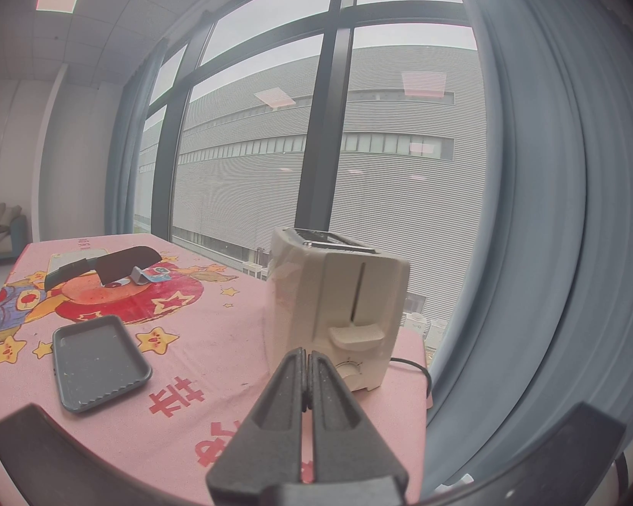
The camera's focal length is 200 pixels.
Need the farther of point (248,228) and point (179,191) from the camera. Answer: point (179,191)
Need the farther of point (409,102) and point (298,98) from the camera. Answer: point (298,98)
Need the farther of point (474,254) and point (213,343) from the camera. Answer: point (474,254)
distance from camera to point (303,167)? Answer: 71.8 cm
